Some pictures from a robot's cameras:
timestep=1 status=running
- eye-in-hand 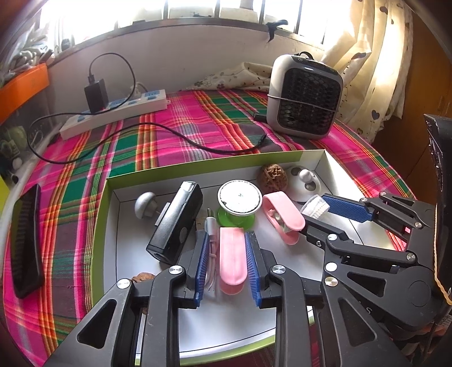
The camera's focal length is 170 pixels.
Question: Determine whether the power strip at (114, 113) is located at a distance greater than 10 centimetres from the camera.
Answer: yep

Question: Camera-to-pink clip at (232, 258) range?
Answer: about 11 centimetres

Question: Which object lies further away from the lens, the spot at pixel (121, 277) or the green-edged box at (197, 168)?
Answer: the green-edged box at (197, 168)

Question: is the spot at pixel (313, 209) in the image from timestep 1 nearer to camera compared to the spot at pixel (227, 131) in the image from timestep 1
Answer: yep

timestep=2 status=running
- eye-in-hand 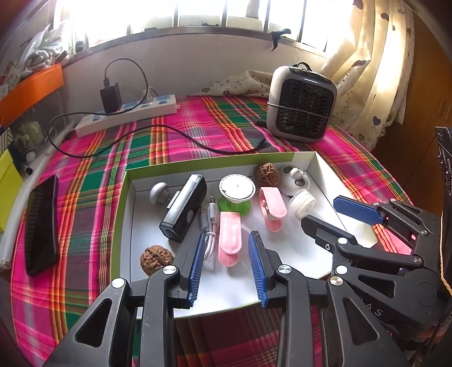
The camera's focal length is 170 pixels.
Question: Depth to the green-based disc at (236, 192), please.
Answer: about 16 centimetres

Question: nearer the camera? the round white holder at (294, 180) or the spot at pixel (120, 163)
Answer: the round white holder at (294, 180)

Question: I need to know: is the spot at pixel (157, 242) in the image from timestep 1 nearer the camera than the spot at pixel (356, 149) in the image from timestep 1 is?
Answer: yep

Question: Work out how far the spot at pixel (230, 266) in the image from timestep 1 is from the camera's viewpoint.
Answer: about 10 centimetres

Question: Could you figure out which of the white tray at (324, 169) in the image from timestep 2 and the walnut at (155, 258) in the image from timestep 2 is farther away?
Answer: the white tray

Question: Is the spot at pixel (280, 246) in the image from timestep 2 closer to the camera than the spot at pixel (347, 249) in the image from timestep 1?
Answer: nope

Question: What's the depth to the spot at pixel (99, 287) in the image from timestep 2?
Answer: about 11 centimetres

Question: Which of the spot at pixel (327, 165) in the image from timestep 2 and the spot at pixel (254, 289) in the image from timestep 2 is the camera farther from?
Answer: the spot at pixel (327, 165) in the image from timestep 2

